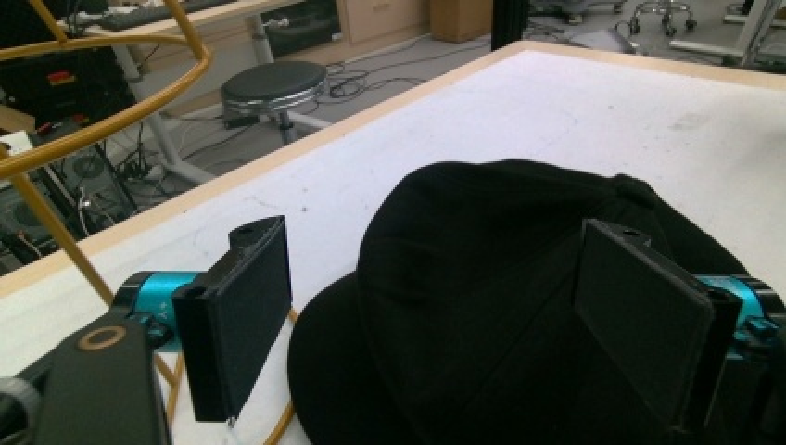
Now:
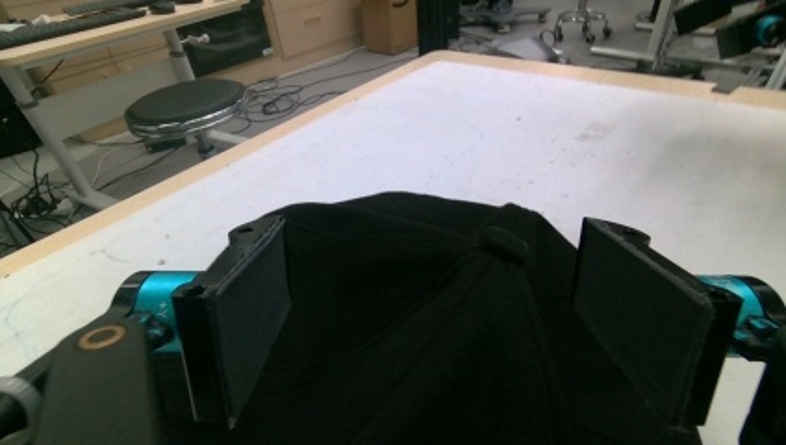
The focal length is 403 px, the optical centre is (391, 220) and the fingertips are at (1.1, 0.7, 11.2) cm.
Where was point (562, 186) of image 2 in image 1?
[657, 169]
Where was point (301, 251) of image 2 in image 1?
[451, 199]
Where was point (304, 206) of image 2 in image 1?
[450, 164]
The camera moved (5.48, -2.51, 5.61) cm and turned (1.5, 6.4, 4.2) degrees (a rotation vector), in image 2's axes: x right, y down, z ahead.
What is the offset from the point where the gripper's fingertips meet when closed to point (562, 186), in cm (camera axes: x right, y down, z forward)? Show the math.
In image 1: (657, 169)
Lens distortion: small, but the point shifts too little to triangulate reliably
Estimated depth: about 34.0 cm
Right of the camera = (x - centre x) * depth / focal length = (562 - 391) * 34.0 / 403 = 14.4 cm
Down from the camera = (y - centre y) * depth / focal length = (186 - 220) * 34.0 / 403 = -2.9 cm
From the fingertips = (right, down, depth) - fingertips = (14.4, -2.9, 34.0) - (1.1, 0.7, 11.2) = (13.3, -3.6, 22.8) cm
Between the fingers? no
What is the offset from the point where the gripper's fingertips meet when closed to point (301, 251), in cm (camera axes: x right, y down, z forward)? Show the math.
In image 1: (451, 199)
Lens distortion: small
Without the rotation = (451, 199) rotated by (-1.5, -6.4, -4.2) degrees = (404, 207)
Parallax in x = 404 - 301 = 103 px
Pixels from centre = 404 - 391 = 13 px
Depth = (focal length * move right - pixels from centre * move ahead) / parallax = (403 * 5.48 - 13 * 5.61) / 103 = (2208.44 - 72.93) / 103 = 2135.51 / 103 = 20.7 cm
Right of the camera = (x - centre x) * depth / focal length = (301 - 391) * 20.7 / 403 = -4.6 cm
Down from the camera = (y - centre y) * depth / focal length = (251 - 220) * 20.7 / 403 = 1.6 cm
From the fingertips = (right, down, depth) - fingertips = (-4.6, 1.6, 20.7) - (1.1, 0.7, 11.2) = (-5.7, 0.9, 9.5) cm
Between the fingers? no
